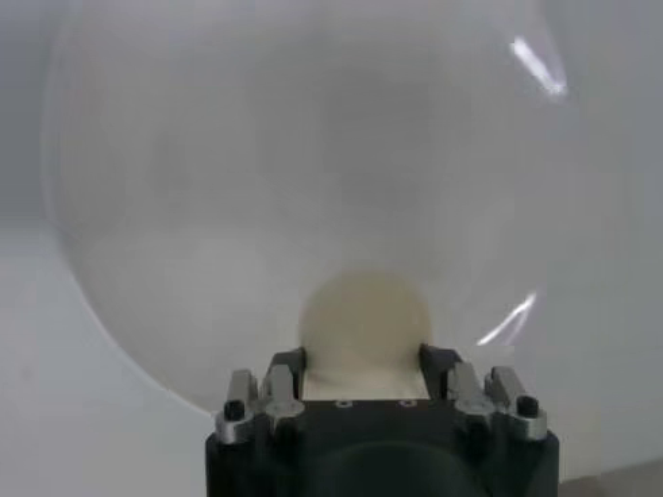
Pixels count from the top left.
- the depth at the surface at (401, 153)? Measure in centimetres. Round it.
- approx. 28 centimetres
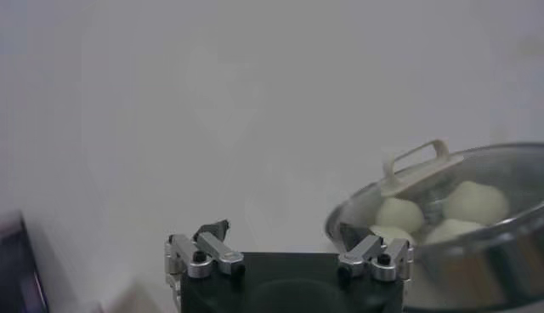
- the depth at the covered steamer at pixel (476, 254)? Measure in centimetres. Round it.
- approx. 25 centimetres
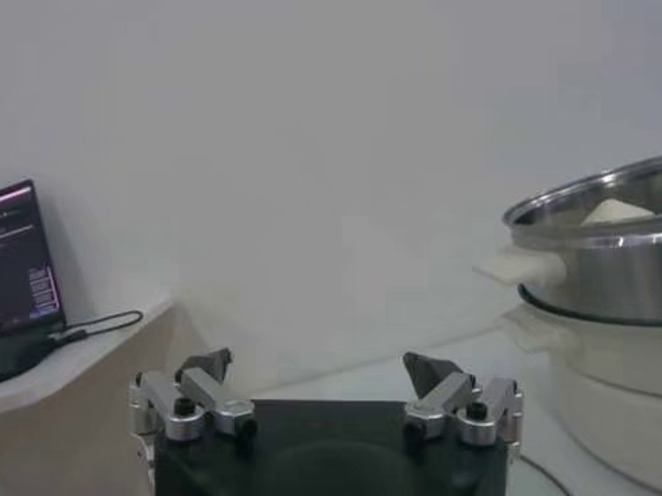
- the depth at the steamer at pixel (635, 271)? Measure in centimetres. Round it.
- approx. 31 centimetres
